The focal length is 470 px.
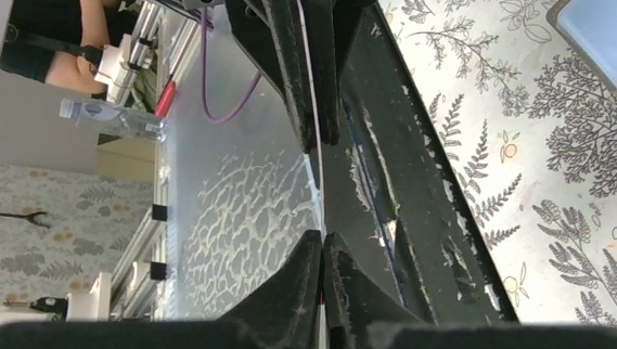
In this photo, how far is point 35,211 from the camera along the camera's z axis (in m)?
2.048

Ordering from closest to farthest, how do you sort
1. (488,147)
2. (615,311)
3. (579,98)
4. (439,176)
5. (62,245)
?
(615,311)
(579,98)
(488,147)
(439,176)
(62,245)

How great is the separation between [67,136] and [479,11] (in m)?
2.350

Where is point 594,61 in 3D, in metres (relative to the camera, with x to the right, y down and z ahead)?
(0.134, -0.053, 0.213)

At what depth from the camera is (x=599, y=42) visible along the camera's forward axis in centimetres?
20.9

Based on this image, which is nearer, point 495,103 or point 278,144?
point 495,103

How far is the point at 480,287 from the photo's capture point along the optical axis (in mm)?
253

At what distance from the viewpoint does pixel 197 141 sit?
0.720 m

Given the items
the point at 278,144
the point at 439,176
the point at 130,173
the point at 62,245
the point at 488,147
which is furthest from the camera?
the point at 130,173

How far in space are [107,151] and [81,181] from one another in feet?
0.762

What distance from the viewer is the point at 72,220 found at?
2.082 m

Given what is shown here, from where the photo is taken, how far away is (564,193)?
22.5 centimetres

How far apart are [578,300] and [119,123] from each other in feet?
2.680

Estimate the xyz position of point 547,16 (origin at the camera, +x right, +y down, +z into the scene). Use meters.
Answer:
(0.125, -0.083, 0.240)

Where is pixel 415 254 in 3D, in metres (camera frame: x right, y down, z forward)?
(0.069, 0.051, 0.298)

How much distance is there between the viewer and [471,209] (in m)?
0.269

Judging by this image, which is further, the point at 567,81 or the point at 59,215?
the point at 59,215

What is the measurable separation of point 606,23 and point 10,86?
2.465m

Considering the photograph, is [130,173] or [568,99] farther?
[130,173]

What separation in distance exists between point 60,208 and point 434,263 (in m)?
2.171

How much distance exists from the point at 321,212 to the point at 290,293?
28.9 cm

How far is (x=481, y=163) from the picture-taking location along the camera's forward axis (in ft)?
0.889

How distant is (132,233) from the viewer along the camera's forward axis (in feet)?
7.065
